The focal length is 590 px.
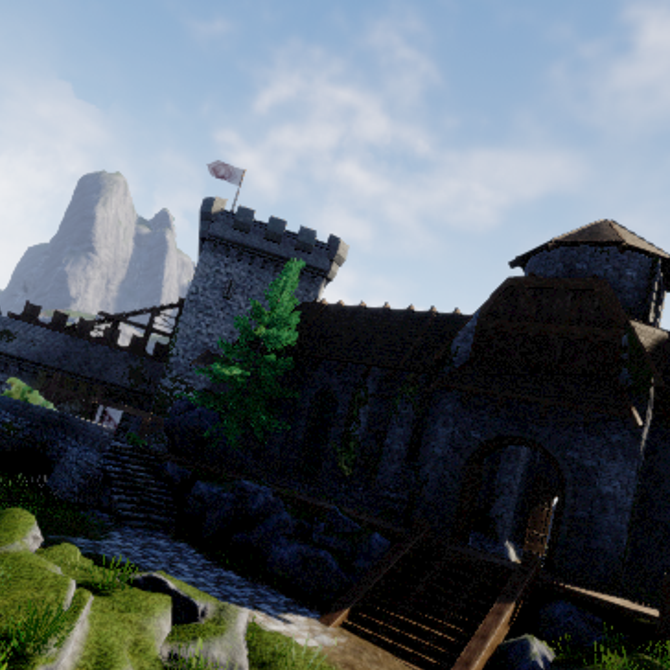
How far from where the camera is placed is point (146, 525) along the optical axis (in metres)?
17.7

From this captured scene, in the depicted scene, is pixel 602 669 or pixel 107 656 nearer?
pixel 107 656

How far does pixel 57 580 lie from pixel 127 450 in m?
14.5

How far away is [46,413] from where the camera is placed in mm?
21357

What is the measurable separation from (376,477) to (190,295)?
84.8 feet

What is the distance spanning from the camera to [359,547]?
15673 millimetres

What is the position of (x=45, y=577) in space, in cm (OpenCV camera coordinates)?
(-419, 350, 815)

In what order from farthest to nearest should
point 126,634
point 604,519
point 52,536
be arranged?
point 604,519 > point 52,536 > point 126,634

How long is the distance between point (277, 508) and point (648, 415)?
11.1m

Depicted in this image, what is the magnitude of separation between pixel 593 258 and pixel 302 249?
87.7 ft

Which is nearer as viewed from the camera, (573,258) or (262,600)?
(262,600)

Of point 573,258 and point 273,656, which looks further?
point 573,258

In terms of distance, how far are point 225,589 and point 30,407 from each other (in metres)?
12.5

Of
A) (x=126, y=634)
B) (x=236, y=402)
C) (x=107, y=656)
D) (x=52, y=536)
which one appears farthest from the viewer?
(x=236, y=402)

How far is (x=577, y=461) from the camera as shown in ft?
57.6

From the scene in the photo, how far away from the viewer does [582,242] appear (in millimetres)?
22779

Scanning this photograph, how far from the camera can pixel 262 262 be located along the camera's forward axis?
151ft

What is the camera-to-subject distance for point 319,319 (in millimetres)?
29059

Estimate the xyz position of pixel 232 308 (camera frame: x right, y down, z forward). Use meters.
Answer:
(-7.93, -1.96, 44.92)

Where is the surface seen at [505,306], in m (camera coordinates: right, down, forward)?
(5.69, -0.91, 20.28)

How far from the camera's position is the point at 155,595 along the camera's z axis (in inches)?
391

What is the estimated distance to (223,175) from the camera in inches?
1871

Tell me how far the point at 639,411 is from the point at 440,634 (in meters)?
8.83
